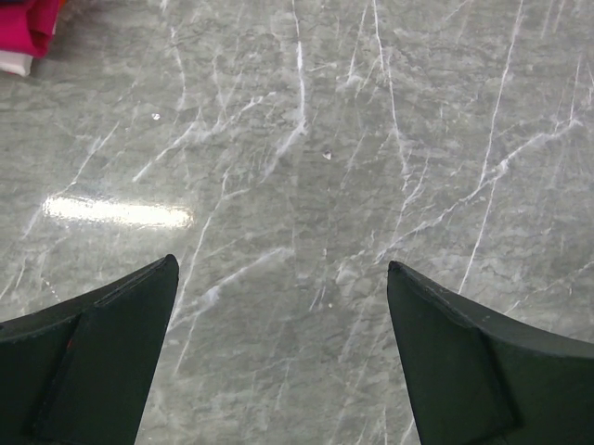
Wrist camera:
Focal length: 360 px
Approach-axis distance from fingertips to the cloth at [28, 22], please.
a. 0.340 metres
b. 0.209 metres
b
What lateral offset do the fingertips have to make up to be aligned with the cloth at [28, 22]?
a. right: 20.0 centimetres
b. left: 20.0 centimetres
b
